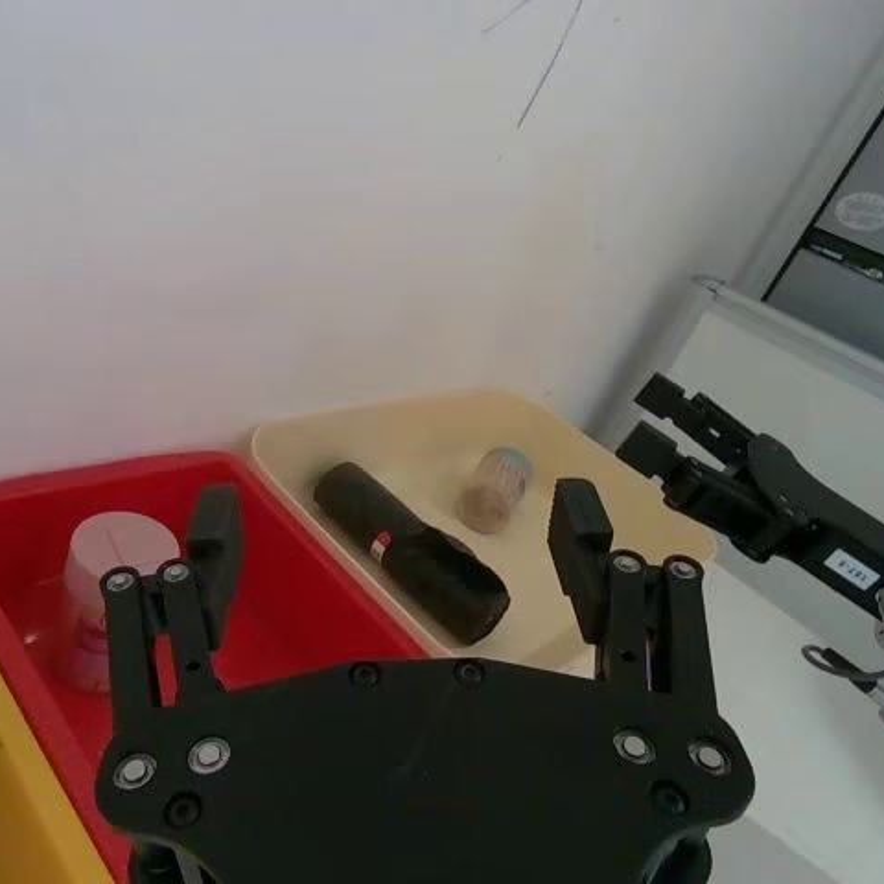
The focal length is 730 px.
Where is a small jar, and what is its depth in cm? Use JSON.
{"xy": [498, 485], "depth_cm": 65.3}
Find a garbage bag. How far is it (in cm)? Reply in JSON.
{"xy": [424, 560], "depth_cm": 53.8}
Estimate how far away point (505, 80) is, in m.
0.453
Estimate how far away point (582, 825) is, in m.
0.093
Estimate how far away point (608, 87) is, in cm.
52.4
